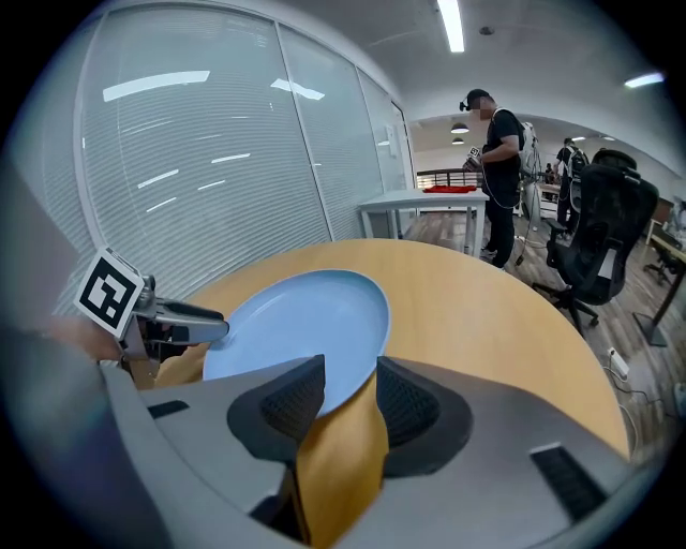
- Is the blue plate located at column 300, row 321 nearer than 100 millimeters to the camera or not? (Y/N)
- N.
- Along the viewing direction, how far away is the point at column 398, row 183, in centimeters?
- Approx. 230.3 centimeters.
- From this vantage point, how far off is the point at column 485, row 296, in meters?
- Approx. 0.195 meters.
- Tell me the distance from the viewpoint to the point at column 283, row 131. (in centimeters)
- Approx. 72.2 centimeters.
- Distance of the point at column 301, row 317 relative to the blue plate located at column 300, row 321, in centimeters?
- Approx. 0.6 centimeters.
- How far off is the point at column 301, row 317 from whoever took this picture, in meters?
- Approx. 0.243 meters.
